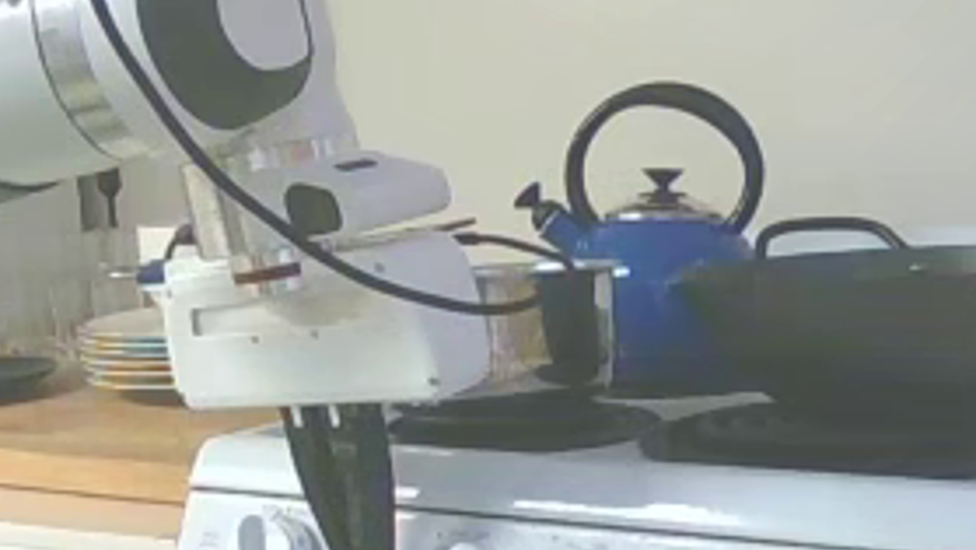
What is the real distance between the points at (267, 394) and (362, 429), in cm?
5.3
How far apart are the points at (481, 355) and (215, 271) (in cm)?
15.4
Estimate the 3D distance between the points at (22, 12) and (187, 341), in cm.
22.0
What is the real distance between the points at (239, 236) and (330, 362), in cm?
7.2
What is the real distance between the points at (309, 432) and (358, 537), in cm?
5.7
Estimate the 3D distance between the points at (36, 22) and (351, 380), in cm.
20.6
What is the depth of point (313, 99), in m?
0.64
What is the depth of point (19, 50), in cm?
53.6
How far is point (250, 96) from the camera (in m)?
0.56
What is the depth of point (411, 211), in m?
0.62
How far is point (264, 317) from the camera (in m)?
0.68
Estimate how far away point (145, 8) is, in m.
0.52
